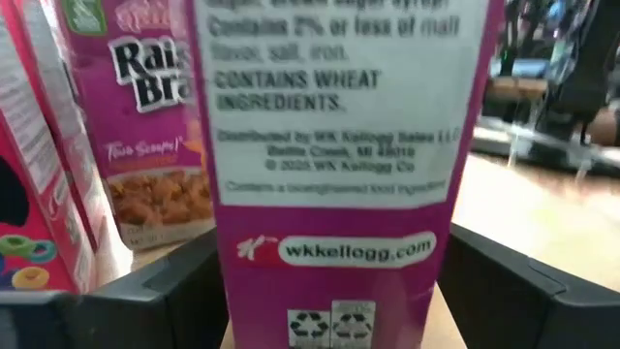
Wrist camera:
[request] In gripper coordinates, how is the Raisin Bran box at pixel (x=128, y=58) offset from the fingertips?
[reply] 0.086 m left, then 0.057 m up, then 0.041 m forward.
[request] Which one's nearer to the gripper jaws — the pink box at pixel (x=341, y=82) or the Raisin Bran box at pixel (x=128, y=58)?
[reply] The pink box.
